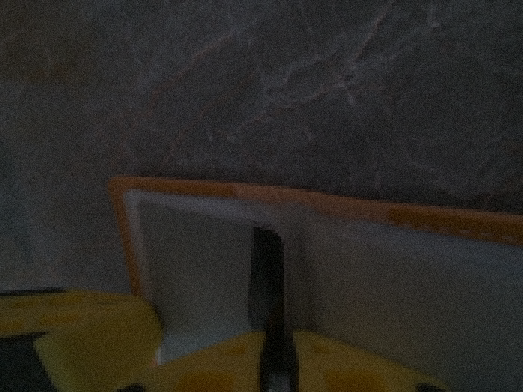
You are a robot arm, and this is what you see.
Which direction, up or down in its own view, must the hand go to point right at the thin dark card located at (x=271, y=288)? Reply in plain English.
To line up on the thin dark card located at (x=271, y=288), the camera view shows the gripper should go up.
